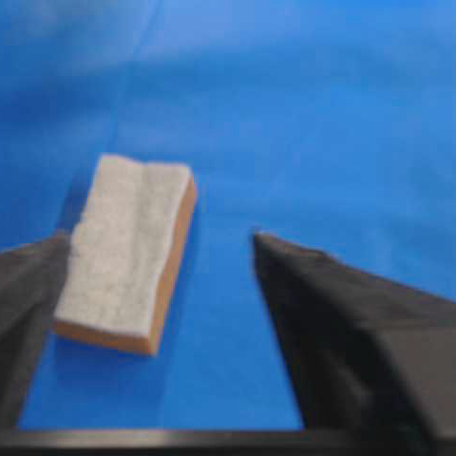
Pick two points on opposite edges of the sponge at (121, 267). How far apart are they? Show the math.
Physical span ~ 9.4 cm
Edges: (103, 346), (146, 164)
Apparent span = sqrt((146 - 103)**2 + (346 - 164)**2) = 187 px
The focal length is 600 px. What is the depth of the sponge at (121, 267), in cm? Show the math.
Depth = focal length * physical span / apparent span = 600 * 9.4 / 187 = 30.2 cm
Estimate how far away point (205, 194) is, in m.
0.348
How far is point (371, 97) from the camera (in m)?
0.375
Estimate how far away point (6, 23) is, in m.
0.456
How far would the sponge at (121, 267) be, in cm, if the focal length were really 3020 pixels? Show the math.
Depth = focal length * physical span / apparent span = 3020 * 9.4 / 187 = 151.8 cm
